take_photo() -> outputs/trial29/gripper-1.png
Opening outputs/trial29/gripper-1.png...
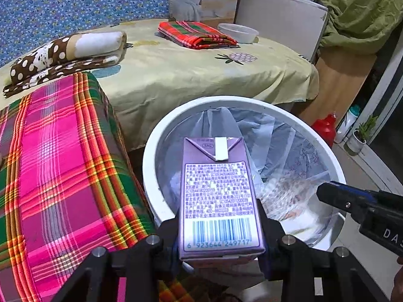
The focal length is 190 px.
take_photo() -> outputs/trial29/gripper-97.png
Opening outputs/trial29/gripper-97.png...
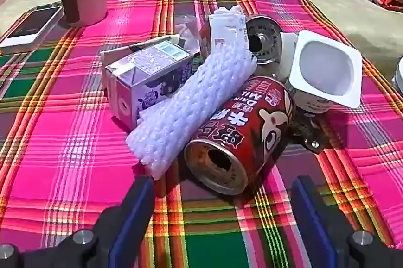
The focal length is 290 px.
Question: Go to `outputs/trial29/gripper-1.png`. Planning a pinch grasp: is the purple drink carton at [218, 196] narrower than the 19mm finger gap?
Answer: No

